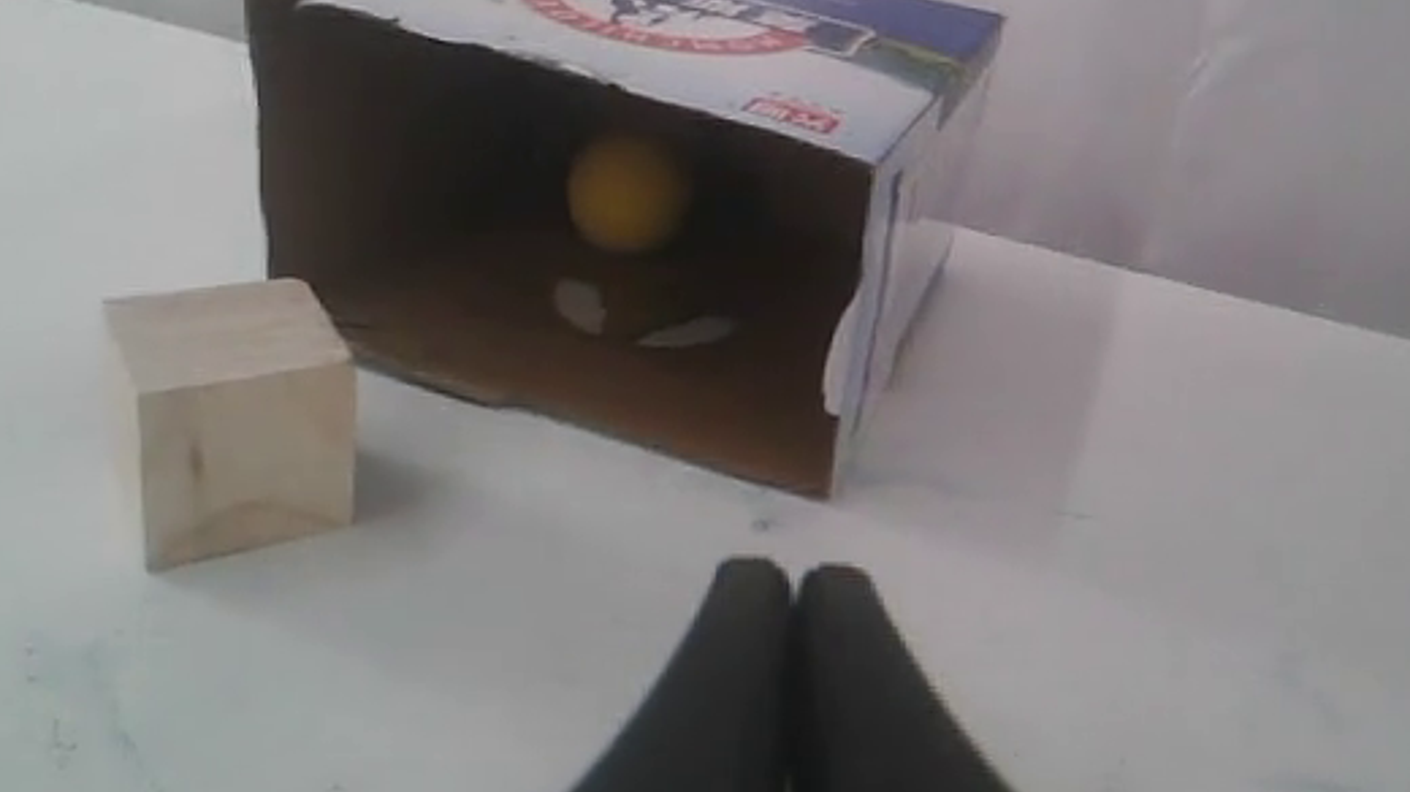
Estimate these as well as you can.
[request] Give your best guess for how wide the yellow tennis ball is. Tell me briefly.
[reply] The yellow tennis ball: about 5.7 centimetres.
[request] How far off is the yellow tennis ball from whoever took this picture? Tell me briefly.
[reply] About 61.8 centimetres from the camera.
